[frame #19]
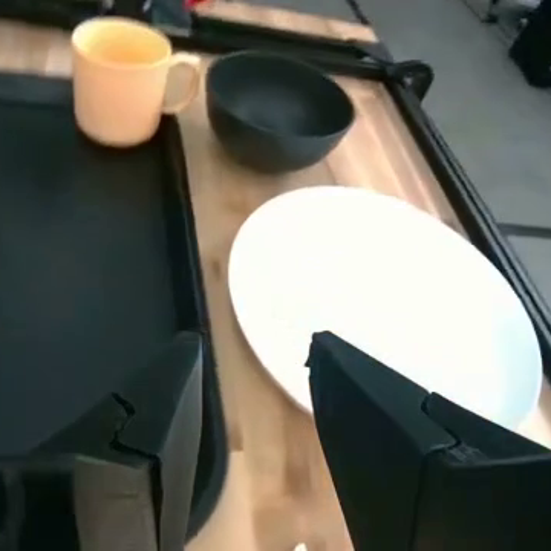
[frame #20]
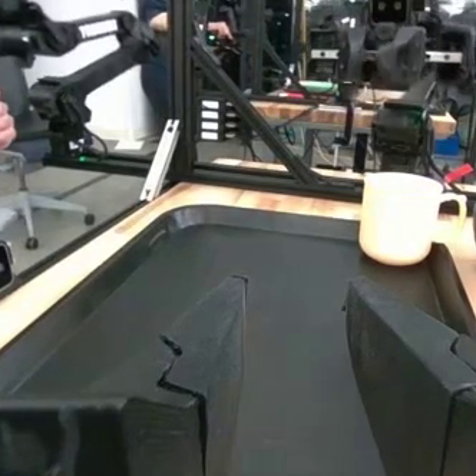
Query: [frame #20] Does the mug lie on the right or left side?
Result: Right
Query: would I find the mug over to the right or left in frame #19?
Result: Left
